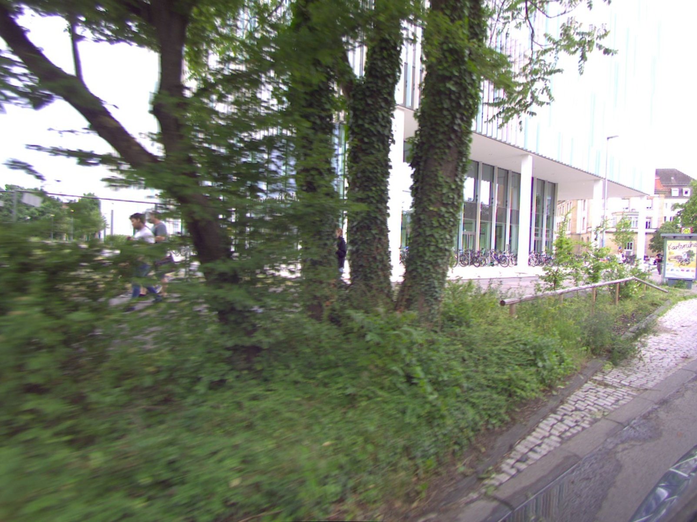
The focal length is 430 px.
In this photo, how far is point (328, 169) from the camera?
16.1 ft

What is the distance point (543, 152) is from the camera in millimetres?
31976

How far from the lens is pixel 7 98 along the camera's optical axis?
1.95m

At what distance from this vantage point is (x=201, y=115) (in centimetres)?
238

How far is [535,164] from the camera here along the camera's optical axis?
36.3 m

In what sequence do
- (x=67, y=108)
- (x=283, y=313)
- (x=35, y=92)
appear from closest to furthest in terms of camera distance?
1. (x=35, y=92)
2. (x=67, y=108)
3. (x=283, y=313)

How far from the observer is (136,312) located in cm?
319

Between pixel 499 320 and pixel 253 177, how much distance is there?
4.81m

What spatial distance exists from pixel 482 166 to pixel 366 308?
32865 millimetres

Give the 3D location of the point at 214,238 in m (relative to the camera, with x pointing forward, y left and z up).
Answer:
(3.22, 1.01, 0.17)

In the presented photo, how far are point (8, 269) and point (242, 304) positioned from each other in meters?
1.61

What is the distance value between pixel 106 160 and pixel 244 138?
0.99m

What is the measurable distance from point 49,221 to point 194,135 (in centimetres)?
106

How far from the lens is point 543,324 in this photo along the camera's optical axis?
631 cm

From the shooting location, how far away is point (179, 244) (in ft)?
10.2

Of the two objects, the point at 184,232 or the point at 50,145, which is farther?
the point at 184,232

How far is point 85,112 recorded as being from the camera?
2423 millimetres

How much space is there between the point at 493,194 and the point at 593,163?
975cm

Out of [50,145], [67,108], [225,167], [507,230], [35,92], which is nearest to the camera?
[35,92]

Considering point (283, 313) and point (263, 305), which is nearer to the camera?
point (263, 305)

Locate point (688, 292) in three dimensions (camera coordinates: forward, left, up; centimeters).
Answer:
(1788, -1371, -124)

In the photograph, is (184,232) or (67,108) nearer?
(67,108)

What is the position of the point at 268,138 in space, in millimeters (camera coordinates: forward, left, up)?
(3298, 619, 904)
